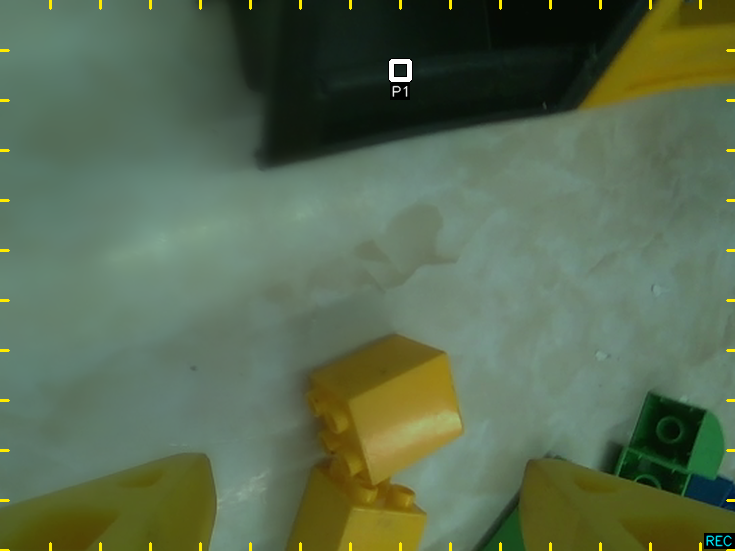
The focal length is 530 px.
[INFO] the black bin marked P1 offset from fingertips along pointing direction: 83 mm
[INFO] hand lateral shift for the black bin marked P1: 8 mm to the right
